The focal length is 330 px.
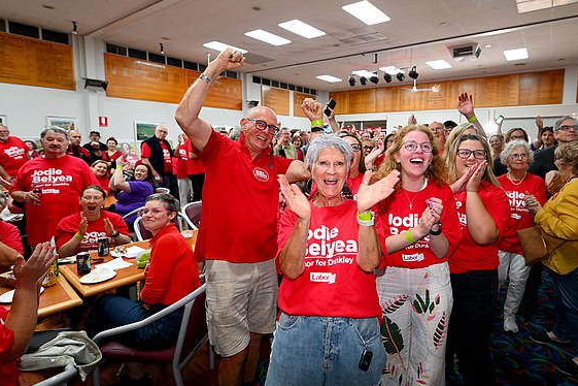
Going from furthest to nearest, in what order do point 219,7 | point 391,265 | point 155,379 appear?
1. point 219,7
2. point 155,379
3. point 391,265

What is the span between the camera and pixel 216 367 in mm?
2738

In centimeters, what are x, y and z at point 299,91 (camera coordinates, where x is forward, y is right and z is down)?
(1569, 46, -475)

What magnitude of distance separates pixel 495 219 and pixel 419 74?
12.2 m

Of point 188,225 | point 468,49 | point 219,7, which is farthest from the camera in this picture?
point 468,49

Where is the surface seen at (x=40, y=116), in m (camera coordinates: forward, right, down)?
(7.82, -6.06, -1.86)

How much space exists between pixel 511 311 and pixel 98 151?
815cm

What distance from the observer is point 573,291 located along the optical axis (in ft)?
8.88

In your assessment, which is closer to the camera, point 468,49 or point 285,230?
point 285,230

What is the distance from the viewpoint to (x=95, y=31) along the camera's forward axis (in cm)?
794

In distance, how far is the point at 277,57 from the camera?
1035cm

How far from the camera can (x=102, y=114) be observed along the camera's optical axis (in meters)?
8.84

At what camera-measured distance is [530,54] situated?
10045mm

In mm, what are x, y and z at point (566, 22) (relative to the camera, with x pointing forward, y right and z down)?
(7443, 5900, -3628)

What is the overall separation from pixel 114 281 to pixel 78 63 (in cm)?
842

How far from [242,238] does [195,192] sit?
5.11 metres

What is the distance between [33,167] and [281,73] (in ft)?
35.3

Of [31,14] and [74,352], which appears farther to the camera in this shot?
[31,14]

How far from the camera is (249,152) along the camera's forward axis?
218 cm

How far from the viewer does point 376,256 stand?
4.42 feet

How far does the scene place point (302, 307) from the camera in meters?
1.36

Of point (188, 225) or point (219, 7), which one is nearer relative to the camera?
point (188, 225)

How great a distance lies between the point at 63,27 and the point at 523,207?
9643 mm
